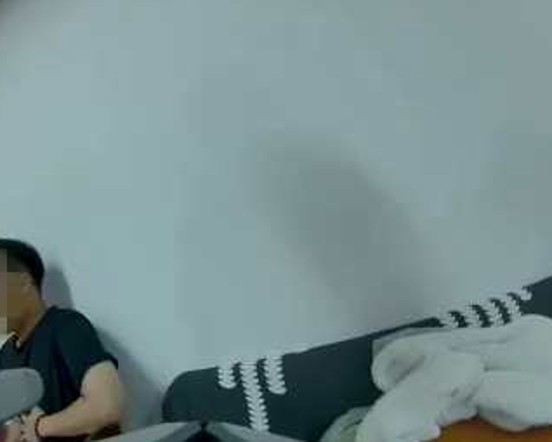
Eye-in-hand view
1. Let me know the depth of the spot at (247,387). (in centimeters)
56.0 cm
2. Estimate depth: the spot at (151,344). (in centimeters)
62.7 cm
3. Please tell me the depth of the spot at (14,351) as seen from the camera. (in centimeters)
43.7 cm
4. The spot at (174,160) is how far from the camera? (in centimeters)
66.2 cm
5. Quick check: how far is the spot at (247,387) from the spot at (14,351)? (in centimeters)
67.3 cm
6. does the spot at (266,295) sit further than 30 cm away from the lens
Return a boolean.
true
